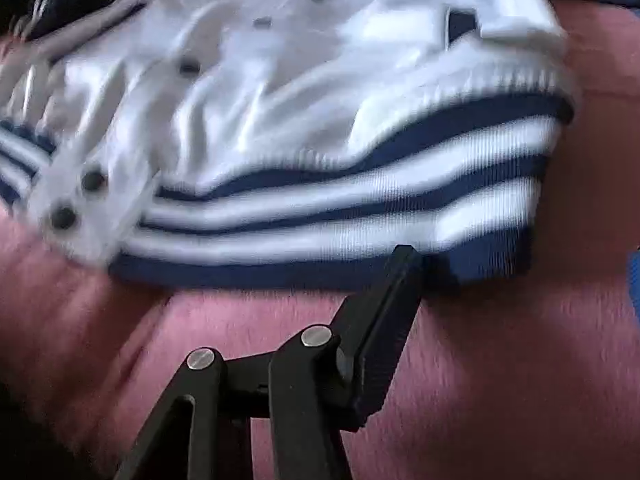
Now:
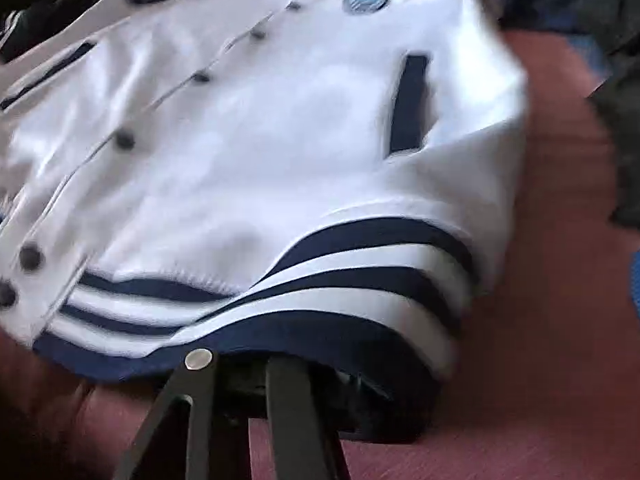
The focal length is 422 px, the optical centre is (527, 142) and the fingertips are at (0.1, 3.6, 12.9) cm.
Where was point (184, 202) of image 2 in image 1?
[255, 125]
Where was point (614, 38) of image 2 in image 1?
out of view
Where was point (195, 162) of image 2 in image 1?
[263, 92]
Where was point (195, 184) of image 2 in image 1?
[263, 109]
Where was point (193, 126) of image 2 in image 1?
[258, 62]
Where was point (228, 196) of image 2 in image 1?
[299, 119]
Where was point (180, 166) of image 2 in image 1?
[248, 94]
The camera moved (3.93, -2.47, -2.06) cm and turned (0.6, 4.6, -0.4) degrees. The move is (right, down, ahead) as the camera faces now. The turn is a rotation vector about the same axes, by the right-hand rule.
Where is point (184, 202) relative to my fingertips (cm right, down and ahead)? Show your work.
Match in image 1: (255, 125)
Lens distortion: too large to triangulate
Depth by eye ~ 17.1 cm
Right of the camera ~ -18.6 cm
Down from the camera ~ 3.3 cm
Offset = (right, down, depth) - fingertips = (-18.6, 3.3, 17.1) - (0.1, 3.6, 12.9) = (-18.7, -0.3, 4.2) cm
Between the fingers? no
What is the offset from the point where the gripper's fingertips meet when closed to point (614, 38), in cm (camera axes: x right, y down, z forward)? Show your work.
Match in image 1: out of view, so can't triangulate
Depth by eye ~ 23.2 cm
Right of the camera ~ 5.0 cm
Down from the camera ~ -5.9 cm
Offset = (right, down, depth) - fingertips = (5.0, -5.9, 23.2) - (0.1, 3.6, 12.9) = (4.9, -9.5, 10.3) cm
Between the fingers? no
